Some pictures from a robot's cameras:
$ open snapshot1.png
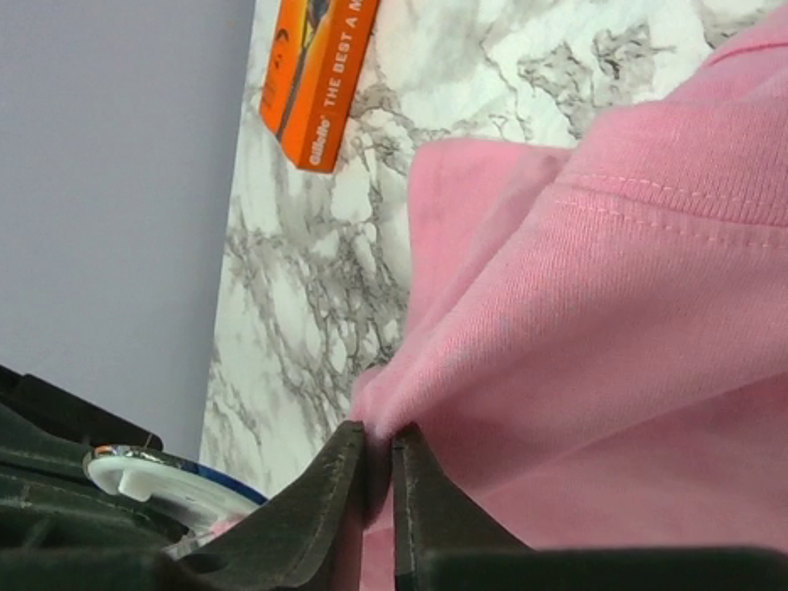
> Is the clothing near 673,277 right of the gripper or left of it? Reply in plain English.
Hmm, right.
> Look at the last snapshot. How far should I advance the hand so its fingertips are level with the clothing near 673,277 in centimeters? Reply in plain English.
I'd say 0.6 centimeters.
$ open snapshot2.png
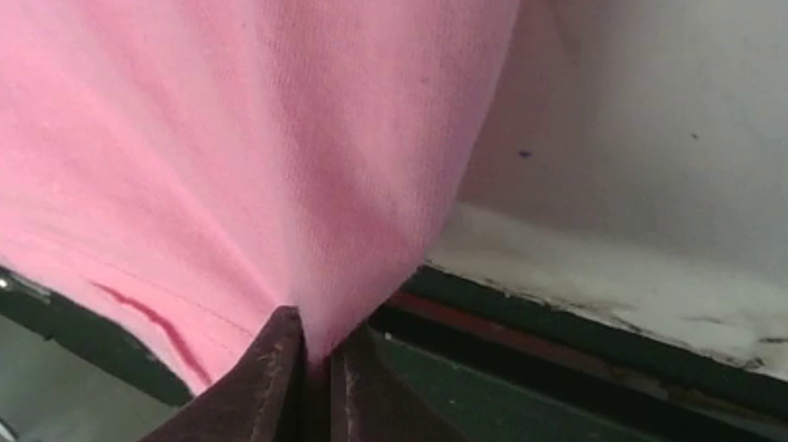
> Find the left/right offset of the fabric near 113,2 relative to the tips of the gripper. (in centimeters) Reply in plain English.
From here, 4.8 centimeters to the left.
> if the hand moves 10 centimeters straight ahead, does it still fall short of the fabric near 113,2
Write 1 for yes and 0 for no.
0
